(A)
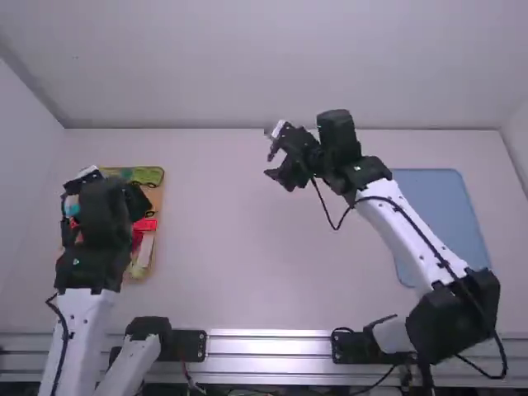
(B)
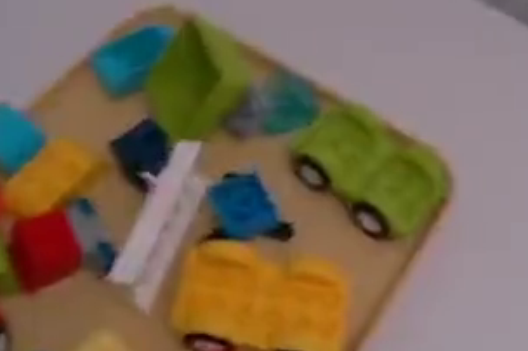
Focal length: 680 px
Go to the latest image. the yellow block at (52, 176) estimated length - 0.059 meters.
